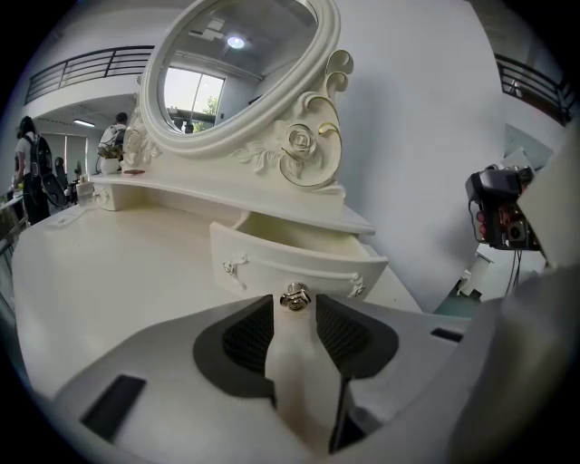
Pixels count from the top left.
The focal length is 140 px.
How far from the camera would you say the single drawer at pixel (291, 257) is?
about 0.099 metres
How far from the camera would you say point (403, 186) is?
about 0.355 metres
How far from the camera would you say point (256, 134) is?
about 0.228 metres
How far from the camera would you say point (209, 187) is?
about 0.193 metres
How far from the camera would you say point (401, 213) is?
about 0.372 metres
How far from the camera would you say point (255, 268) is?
about 0.108 metres
